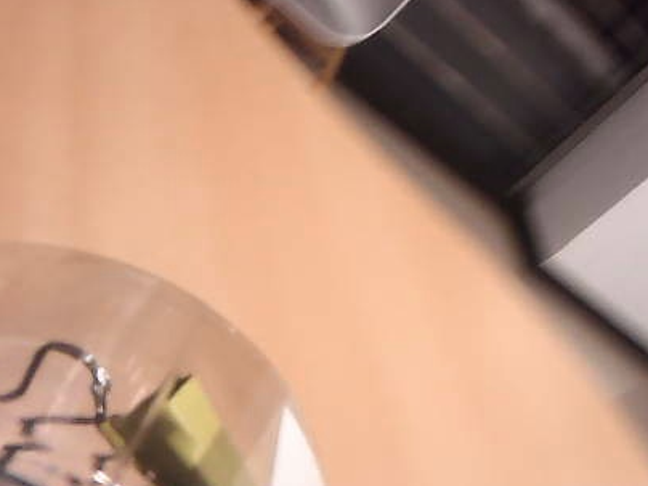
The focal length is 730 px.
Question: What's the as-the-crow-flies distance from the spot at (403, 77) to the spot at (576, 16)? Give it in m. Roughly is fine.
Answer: 0.8 meters

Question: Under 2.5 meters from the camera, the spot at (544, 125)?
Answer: no

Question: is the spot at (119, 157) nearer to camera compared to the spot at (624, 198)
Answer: yes

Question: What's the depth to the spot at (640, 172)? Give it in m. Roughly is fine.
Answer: 2.9 meters

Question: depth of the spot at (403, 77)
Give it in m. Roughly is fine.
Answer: 3.3 meters

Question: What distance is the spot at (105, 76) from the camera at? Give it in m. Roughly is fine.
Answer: 0.4 meters

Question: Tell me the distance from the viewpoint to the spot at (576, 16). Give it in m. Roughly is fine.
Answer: 3.1 meters

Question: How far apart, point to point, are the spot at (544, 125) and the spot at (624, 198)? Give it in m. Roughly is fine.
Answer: 0.6 meters

